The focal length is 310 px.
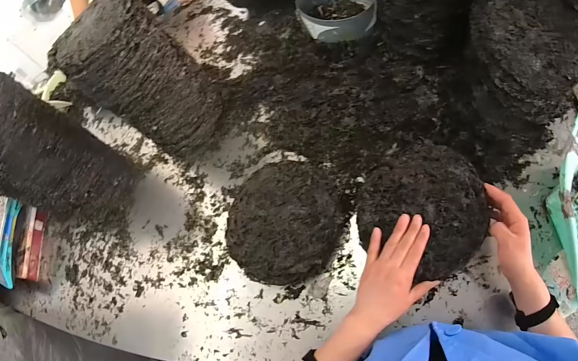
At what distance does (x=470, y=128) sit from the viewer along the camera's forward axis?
50.2 centimetres

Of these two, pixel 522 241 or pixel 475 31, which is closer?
pixel 522 241

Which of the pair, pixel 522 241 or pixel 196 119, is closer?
pixel 522 241

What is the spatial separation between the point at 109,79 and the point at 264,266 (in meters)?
0.411

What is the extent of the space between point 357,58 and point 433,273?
475mm

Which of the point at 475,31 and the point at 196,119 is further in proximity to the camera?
the point at 196,119

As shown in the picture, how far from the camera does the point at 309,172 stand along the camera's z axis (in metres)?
0.530

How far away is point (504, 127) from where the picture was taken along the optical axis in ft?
1.490

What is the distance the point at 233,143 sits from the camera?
2.227 ft

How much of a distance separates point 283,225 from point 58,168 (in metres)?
0.521

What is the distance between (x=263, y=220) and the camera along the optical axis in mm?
522

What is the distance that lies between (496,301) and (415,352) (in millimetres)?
253

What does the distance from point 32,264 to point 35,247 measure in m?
0.062

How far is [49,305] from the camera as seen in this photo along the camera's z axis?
685mm

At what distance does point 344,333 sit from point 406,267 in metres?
0.120

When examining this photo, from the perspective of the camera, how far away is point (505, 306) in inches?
15.83

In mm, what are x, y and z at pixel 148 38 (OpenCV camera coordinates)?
(-243, -244, 453)

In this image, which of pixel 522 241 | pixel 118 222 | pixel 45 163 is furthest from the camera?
pixel 118 222

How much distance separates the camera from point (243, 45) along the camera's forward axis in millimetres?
788

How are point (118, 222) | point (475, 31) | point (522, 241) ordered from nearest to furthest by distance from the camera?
point (522, 241) → point (475, 31) → point (118, 222)

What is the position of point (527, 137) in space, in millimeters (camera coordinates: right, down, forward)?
(420, -65, 415)

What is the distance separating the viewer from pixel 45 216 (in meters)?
0.807

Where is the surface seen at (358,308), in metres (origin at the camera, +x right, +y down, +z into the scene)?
(0.093, 0.172, 0.378)
